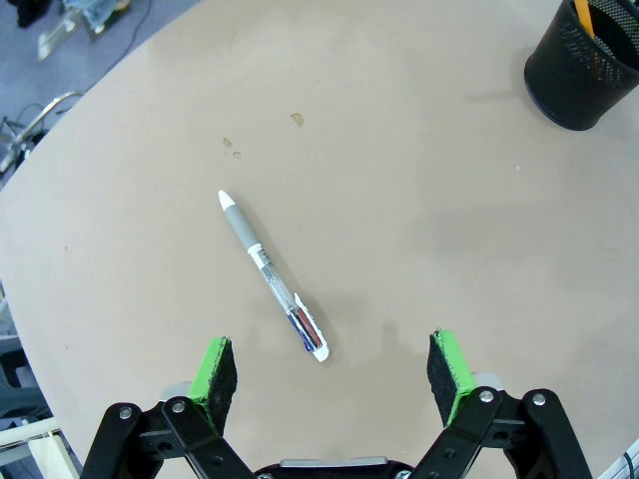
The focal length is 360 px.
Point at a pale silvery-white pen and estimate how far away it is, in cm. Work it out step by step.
Pixel: (273, 281)
Edge pixels: (222, 191), (325, 360)
Size in pixels = √((325 - 222)² + (360 - 191)²) = 198 px
Actual size ≈ 13.9 cm
Depth = focal length · actual size / size in pixels = 360 · 13.9 / 198 = 25.3 cm
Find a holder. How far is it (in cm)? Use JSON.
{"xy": [585, 64], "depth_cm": 16.3}
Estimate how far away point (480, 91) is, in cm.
24.6
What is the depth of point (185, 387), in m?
0.108
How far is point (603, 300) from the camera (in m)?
0.213
